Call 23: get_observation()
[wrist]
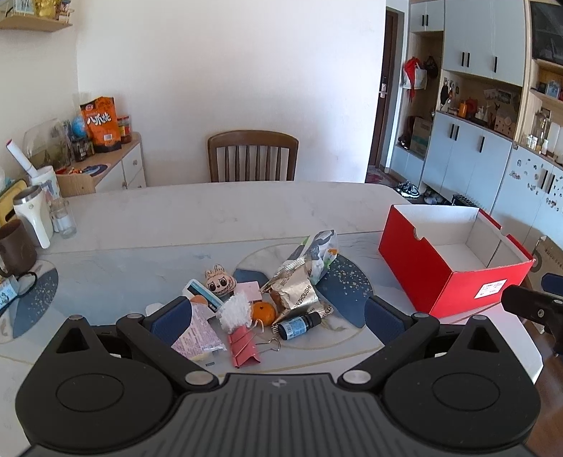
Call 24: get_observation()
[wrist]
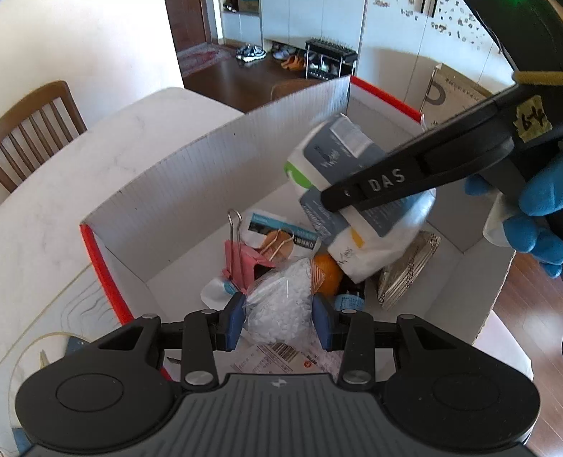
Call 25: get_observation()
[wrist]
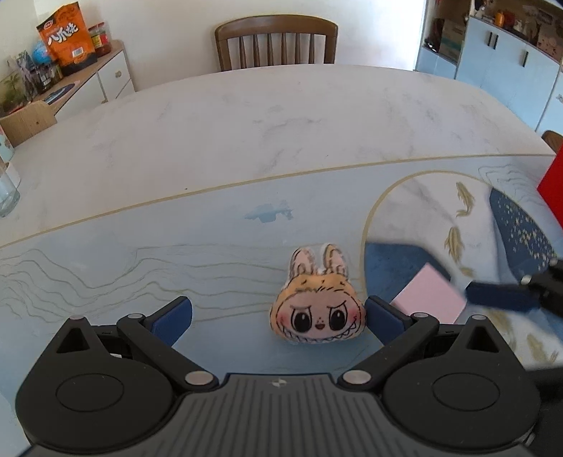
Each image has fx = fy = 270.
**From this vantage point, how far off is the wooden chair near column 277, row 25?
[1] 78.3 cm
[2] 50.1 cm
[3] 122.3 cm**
1

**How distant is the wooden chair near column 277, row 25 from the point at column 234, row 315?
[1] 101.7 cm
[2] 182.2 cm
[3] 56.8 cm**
1

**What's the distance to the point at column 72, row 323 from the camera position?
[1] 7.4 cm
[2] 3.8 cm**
1

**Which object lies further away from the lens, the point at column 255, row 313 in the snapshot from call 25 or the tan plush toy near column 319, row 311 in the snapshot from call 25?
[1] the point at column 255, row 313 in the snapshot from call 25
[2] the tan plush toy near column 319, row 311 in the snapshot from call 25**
1

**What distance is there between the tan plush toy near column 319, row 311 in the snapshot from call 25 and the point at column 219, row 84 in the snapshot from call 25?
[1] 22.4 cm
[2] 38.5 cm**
2

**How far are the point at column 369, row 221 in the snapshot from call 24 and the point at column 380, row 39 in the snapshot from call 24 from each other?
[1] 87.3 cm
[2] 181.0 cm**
2

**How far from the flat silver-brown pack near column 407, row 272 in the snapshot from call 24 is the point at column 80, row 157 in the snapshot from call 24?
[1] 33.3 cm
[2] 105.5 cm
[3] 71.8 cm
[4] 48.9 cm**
4

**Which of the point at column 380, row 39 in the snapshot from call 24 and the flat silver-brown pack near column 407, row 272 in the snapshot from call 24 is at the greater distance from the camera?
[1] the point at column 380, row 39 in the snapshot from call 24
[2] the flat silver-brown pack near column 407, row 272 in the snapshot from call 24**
1

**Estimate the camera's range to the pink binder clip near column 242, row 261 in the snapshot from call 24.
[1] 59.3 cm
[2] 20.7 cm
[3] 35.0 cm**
2

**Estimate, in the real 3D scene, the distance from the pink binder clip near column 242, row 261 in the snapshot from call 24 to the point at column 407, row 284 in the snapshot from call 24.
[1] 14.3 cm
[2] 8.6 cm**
1

